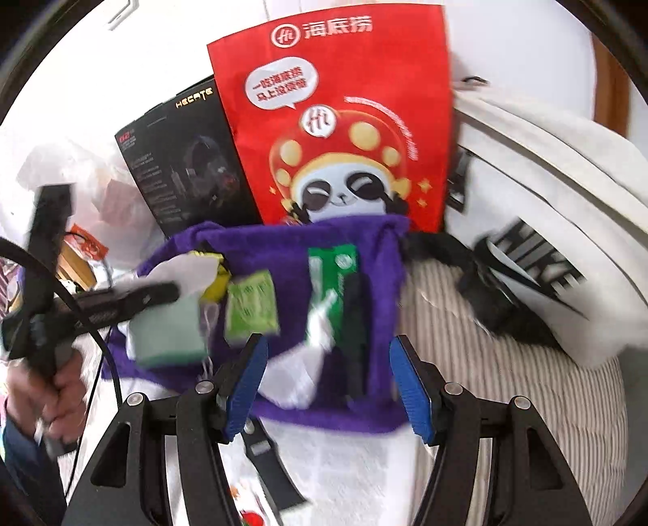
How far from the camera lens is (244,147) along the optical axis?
0.802 ft

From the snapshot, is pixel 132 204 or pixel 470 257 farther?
pixel 132 204

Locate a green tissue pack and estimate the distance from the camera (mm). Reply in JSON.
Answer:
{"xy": [251, 308], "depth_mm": 233}

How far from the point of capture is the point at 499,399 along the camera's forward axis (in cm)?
15.9

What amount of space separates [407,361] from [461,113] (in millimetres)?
224

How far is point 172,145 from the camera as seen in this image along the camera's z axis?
0.244 m

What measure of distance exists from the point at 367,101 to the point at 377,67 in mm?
36

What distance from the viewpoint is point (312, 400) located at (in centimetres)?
17.1

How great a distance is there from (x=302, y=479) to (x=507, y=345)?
220mm

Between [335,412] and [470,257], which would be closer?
[335,412]

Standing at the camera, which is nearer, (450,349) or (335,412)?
(335,412)

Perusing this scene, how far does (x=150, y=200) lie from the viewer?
31.6 centimetres

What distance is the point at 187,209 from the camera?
32.5cm

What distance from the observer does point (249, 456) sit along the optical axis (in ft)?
0.527

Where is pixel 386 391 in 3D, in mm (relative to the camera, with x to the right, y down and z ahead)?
(39, 81, 156)

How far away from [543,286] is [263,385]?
0.249 m

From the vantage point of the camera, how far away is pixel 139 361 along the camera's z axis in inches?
7.61

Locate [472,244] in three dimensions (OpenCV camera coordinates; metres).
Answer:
(0.150, -0.032, 0.231)
